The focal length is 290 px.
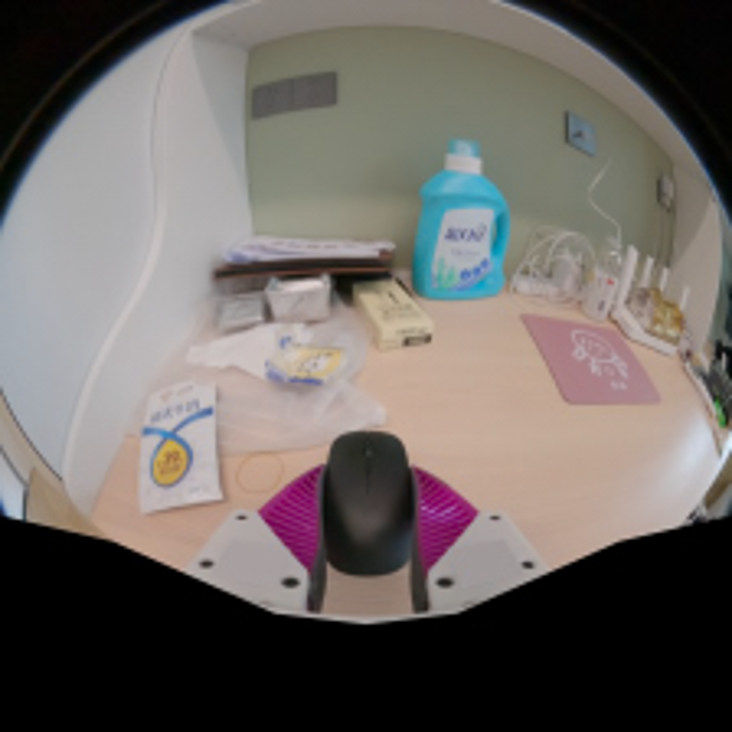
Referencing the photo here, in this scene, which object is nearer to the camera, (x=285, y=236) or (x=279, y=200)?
(x=279, y=200)

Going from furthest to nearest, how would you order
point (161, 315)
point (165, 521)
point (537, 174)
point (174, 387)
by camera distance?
1. point (537, 174)
2. point (161, 315)
3. point (174, 387)
4. point (165, 521)

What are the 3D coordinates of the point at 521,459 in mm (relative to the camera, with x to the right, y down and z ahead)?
(147, 89, 232)

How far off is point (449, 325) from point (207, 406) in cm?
33.5

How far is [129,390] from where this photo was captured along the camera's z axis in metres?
0.25

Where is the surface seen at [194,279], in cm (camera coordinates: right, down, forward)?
(-26.4, -13.1, 36.7)

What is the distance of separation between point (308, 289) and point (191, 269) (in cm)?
19.3

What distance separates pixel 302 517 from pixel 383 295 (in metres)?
0.35

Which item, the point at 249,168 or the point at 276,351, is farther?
the point at 249,168

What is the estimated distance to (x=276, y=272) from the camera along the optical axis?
38.6 centimetres

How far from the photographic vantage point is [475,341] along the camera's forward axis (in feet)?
1.23

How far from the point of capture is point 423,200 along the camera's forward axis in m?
0.39

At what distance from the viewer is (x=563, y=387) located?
302mm

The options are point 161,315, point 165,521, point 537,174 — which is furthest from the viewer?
point 537,174

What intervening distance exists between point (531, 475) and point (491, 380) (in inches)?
5.07

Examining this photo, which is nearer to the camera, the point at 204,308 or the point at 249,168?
the point at 204,308

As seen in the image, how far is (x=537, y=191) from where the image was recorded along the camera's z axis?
418 mm

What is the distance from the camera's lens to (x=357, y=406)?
26.5cm

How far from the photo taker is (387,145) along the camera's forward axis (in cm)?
41.1

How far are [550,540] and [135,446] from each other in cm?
42.1

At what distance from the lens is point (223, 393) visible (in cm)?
28.5

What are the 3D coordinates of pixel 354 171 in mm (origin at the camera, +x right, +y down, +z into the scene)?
(-23, -366, 451)

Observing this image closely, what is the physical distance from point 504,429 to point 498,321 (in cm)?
21.7
